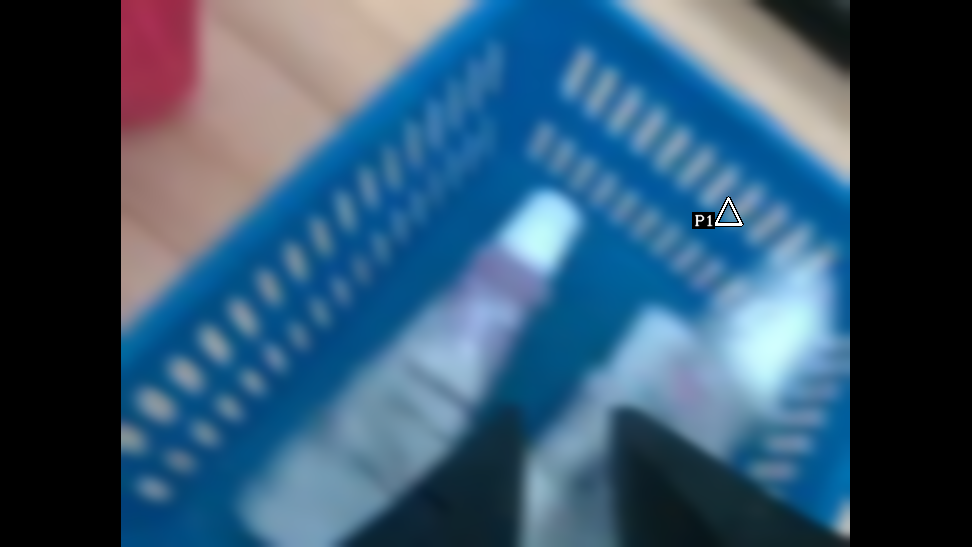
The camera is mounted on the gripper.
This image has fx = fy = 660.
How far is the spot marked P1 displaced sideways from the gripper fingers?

right by 39 millimetres

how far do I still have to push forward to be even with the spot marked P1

61 millimetres

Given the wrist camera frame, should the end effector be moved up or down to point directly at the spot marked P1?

up

